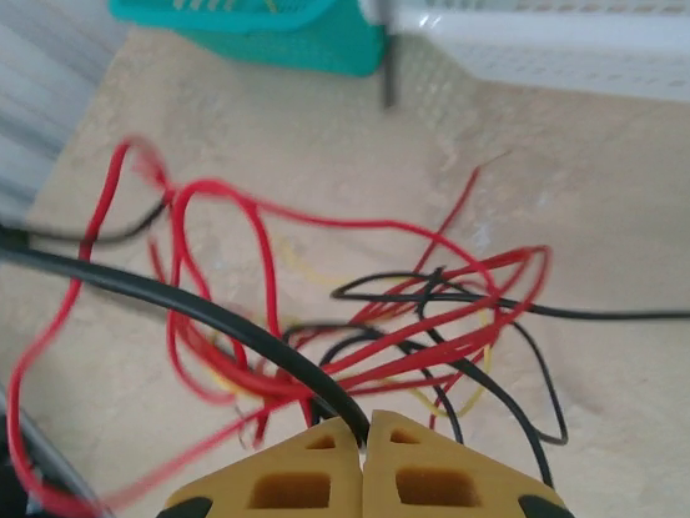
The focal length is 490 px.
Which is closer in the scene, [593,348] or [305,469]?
[305,469]

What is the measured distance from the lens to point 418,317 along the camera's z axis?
11.97 inches

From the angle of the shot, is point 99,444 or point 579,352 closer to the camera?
point 579,352

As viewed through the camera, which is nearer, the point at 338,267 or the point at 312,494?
the point at 312,494

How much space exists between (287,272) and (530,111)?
0.680 feet

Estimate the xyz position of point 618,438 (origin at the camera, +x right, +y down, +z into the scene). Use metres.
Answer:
(0.138, 0.091, 0.242)

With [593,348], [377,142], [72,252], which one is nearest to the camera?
[593,348]

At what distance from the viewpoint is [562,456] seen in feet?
0.826

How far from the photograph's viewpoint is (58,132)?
66.0cm

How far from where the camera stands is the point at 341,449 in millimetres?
77

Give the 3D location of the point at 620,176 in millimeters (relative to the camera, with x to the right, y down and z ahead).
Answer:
(161, -48, 281)

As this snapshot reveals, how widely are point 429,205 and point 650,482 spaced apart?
0.659 ft

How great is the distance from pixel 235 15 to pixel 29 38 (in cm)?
42.6

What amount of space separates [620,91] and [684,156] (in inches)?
2.04

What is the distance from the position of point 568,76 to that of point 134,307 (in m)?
0.396

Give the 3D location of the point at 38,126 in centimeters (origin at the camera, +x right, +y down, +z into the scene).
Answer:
(-39.4, -17.0, 64.0)

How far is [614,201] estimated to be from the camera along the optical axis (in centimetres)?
27.8

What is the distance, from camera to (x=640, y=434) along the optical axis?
238 mm

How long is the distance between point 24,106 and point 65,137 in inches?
2.33

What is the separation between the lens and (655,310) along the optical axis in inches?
9.90

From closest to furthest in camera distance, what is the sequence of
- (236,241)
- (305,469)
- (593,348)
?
(305,469) < (593,348) < (236,241)

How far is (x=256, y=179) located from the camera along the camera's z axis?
0.428m

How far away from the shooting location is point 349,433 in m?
0.083
